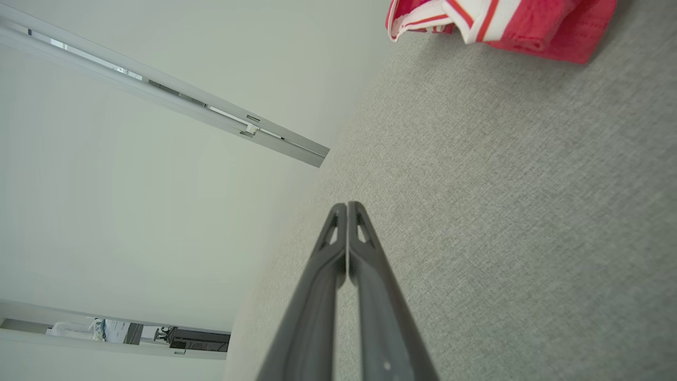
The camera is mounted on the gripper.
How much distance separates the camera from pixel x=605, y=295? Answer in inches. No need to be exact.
4
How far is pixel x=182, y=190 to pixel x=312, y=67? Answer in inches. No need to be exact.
21
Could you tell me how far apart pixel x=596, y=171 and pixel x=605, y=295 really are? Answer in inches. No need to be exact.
2
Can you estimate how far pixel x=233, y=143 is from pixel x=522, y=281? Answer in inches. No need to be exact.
29
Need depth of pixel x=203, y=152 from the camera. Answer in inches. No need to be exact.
29
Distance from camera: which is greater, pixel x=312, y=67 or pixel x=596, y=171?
pixel x=312, y=67
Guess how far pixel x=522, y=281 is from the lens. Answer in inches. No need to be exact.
5
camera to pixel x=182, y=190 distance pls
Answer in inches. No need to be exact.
31
